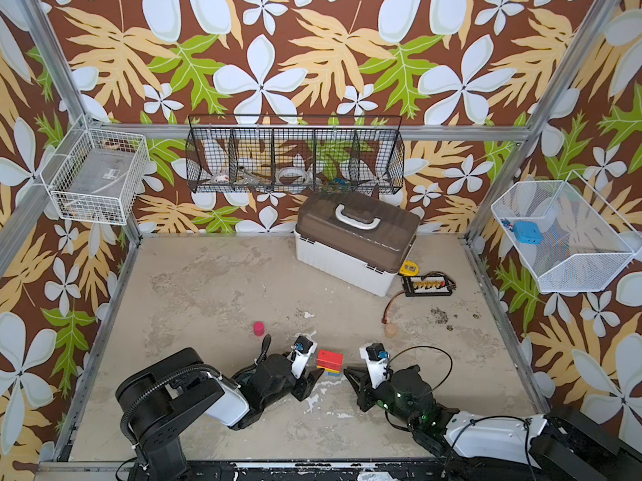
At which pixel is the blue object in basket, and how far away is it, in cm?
(528, 232), 87.2 cm
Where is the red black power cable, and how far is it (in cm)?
(383, 320), 101.2 cm
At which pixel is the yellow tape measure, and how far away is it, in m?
(409, 268), 1.112 m
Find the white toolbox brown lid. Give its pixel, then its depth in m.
(359, 240), 0.964 m
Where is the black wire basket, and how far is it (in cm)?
(233, 153), 98.5 cm
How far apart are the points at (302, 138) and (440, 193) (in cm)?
50.5
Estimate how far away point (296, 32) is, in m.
0.774
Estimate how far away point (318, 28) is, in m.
0.774
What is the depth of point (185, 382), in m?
0.538
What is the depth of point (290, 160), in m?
1.003
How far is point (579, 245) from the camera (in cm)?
80.6
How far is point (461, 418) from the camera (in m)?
0.628
